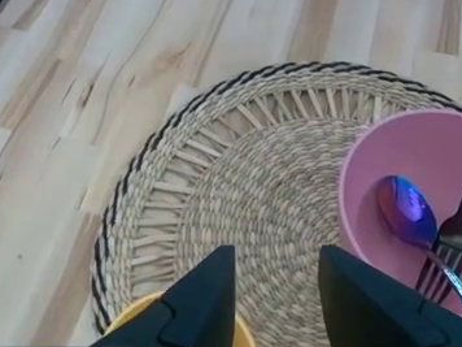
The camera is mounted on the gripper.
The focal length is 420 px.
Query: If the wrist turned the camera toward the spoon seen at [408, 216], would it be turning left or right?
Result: Right
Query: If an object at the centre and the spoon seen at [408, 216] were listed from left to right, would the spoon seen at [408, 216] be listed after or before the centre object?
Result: After
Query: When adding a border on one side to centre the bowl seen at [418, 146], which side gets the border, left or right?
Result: Right
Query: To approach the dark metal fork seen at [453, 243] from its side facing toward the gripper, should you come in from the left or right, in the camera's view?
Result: Left
